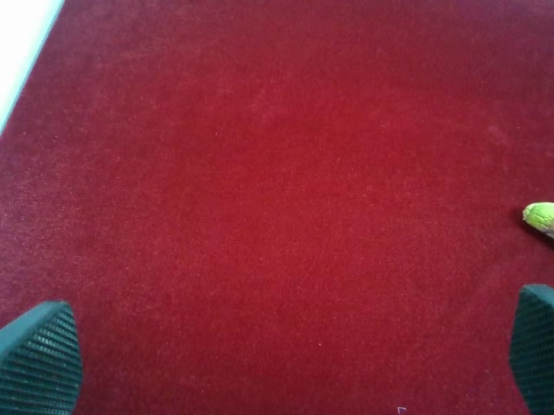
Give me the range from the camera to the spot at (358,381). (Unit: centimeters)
35.5 cm
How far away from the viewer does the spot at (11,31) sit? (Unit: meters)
0.506 m
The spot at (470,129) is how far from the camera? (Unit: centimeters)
48.4 cm
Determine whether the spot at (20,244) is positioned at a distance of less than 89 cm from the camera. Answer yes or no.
yes
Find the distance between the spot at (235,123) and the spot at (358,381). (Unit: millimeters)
245 mm
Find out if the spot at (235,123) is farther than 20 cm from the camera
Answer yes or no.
yes
